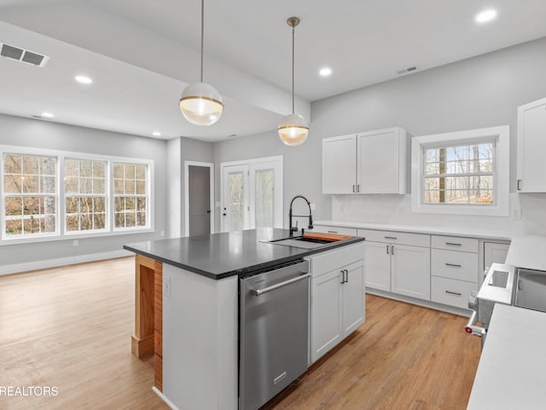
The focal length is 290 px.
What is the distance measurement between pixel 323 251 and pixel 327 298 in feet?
1.26

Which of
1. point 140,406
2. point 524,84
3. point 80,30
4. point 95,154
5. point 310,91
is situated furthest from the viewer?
point 95,154

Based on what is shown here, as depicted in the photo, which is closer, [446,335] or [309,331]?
[309,331]

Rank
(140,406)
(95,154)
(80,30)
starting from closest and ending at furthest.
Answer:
(140,406) → (80,30) → (95,154)

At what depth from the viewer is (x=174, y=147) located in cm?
678

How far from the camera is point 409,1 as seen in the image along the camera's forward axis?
2.62 metres

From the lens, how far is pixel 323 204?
16.8 ft

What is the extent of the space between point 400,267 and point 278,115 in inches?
116

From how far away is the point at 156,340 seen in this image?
1968 mm

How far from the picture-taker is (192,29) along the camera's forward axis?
10.1ft

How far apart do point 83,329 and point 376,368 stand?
9.05 ft

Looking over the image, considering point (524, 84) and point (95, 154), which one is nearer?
point (524, 84)

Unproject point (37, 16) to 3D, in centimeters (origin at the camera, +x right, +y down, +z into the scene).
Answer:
(-193, -154, 242)

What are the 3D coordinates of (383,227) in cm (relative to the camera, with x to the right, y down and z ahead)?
(146, 29, 381)

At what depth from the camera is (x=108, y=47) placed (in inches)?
110

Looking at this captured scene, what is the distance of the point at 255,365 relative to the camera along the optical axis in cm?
168

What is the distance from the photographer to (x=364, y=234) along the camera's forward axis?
12.9ft

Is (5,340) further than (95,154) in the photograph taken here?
No

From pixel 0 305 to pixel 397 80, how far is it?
5945 millimetres

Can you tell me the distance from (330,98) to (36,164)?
5391 mm

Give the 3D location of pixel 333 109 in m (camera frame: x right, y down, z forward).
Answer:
(1.03, -1.62, 4.93)

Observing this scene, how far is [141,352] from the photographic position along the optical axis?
244 cm

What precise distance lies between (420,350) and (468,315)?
108 cm
